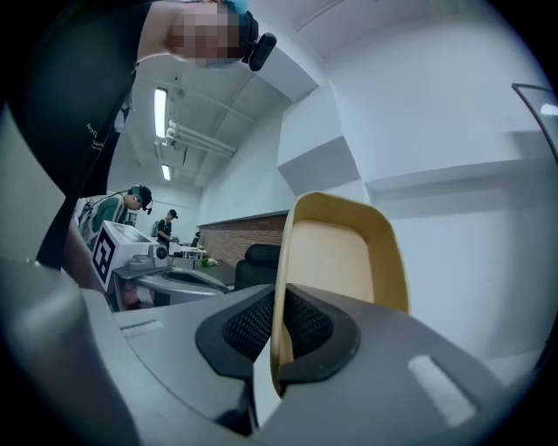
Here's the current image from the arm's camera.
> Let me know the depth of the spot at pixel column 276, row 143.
approx. 1.18 m
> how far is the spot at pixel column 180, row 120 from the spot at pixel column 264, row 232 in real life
approx. 2.65 m
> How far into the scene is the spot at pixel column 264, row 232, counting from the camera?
approx. 1.34 m
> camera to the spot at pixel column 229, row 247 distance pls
approx. 1.99 m
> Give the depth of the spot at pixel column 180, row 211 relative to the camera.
approx. 4.19 m
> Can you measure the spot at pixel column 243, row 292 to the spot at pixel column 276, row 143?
approx. 1.36 m
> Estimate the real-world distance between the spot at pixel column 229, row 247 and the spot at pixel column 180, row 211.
approx. 3.70 m
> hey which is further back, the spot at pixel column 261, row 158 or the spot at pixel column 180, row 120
the spot at pixel column 180, row 120
